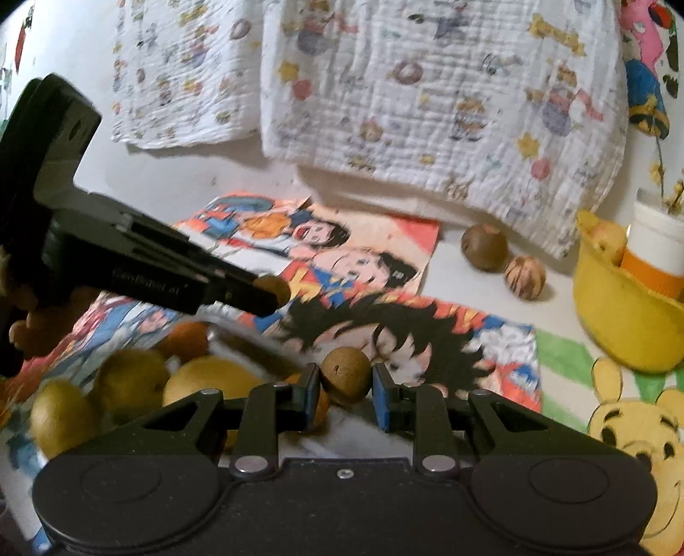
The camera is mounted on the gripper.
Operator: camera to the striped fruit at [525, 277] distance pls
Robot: 30.8cm
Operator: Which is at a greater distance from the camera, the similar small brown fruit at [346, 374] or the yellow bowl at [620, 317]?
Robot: the yellow bowl
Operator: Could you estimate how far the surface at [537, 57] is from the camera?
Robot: 23.0cm
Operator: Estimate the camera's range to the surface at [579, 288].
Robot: 27.4cm
